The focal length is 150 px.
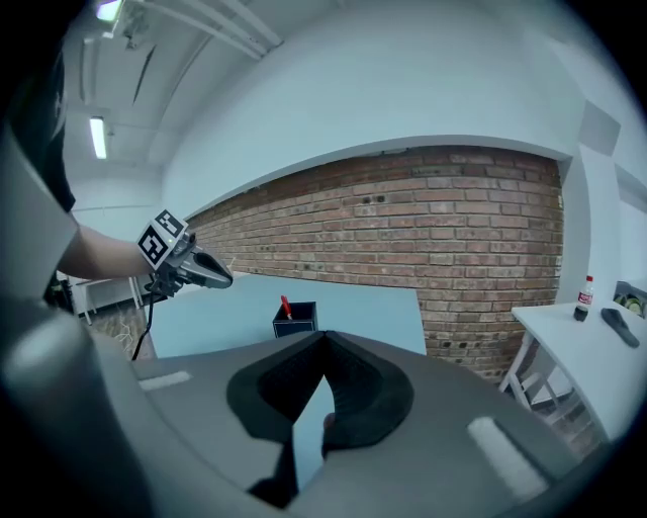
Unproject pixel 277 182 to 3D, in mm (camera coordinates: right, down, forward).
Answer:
(-321, -502, 929)

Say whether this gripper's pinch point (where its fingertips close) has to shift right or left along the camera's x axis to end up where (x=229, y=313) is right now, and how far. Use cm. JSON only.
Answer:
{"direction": "left", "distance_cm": 37.2}

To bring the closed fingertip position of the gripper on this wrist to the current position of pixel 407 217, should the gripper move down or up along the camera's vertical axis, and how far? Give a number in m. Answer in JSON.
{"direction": "up", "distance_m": 0.241}

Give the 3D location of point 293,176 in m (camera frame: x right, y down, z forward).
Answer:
(-0.199, -0.503, 0.865)

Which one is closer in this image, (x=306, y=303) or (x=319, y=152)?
(x=306, y=303)

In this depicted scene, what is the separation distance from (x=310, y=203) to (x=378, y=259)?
1.587 ft

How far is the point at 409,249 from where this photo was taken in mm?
653

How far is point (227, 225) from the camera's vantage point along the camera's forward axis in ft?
4.148

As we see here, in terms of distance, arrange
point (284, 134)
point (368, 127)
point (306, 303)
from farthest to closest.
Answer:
point (284, 134) > point (368, 127) > point (306, 303)

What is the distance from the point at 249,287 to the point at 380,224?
2.623 ft

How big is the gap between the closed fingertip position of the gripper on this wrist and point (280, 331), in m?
0.220

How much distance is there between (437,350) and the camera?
64.1cm

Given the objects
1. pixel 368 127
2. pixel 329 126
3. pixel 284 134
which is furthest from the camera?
pixel 284 134

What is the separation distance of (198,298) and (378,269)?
0.950 metres

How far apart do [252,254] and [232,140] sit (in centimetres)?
93.3

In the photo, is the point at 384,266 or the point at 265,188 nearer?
the point at 384,266

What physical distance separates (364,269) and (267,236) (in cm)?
70.3

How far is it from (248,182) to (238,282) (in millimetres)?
664

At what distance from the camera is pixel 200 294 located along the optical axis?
712mm

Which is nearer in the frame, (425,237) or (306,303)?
(306,303)

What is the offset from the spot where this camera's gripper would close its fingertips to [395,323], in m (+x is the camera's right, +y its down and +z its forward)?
(0.218, 0.144, 0.314)

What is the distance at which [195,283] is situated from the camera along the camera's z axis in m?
0.225

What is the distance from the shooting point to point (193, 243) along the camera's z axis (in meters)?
0.249

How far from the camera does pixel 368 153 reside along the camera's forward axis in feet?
2.024

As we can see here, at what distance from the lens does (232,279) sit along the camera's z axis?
273 millimetres

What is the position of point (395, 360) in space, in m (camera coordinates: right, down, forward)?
(0.035, 0.052, 0.065)

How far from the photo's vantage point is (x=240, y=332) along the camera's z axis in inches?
16.09
